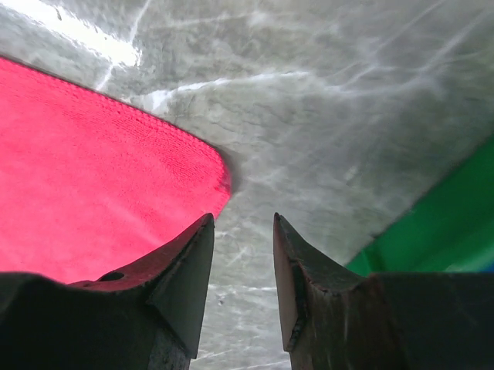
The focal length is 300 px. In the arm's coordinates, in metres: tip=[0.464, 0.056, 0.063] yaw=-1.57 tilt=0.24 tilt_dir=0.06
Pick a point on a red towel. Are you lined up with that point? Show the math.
Red towel: at (103, 181)
Spot straight below the gripper: (246, 168)
Error right in the picture: about -0.092 m
Error up in the picture: about -0.011 m
Picture right, in the arm's axes = (cos(yaw), sin(yaw)) = (cos(-1.57), sin(-1.57)) = (0.001, -1.000)
Picture up, in the arm's axes = (-sin(yaw), cos(yaw)) = (1.000, 0.001)
Move = error right * picture right + error up * picture up = -0.092 * (0.001, -1.000) + (-0.011) * (1.000, 0.001) = (-0.011, 0.092) m
New position = tip + move = (0.464, 0.056) + (-0.011, 0.092) = (0.453, 0.148) m
Length of the move = sqrt((-0.011)^2 + 0.092^2) = 0.093 m
Lined up (within 0.02 m)? 0.093 >= 0.02, so no
